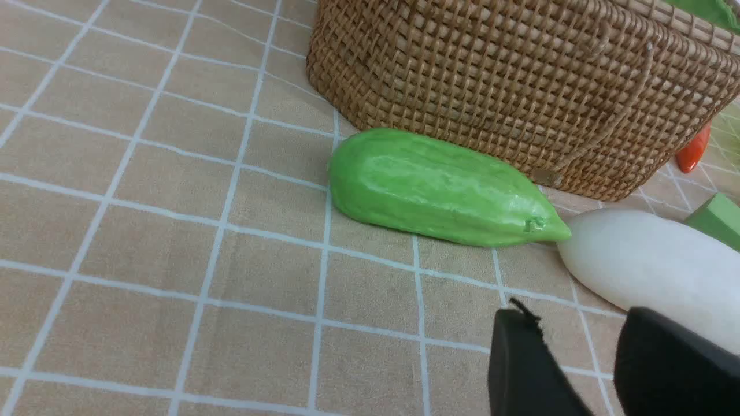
(1) So how far is the surface at x=110, y=175 from the surface at x=378, y=388?
Solution: About 146 mm
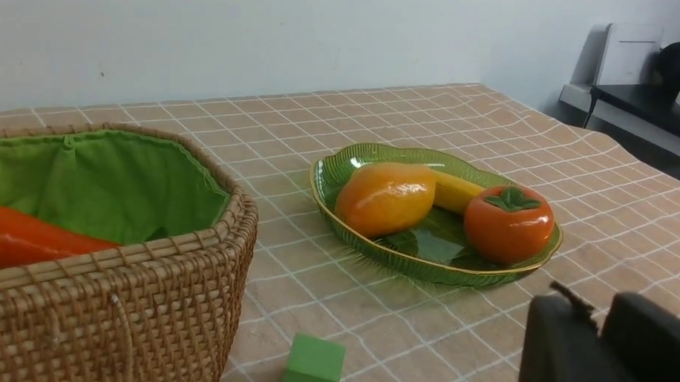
(2) So how far is the surface at x=581, y=1 from the surface at x=675, y=372?
Solution: About 1214 mm
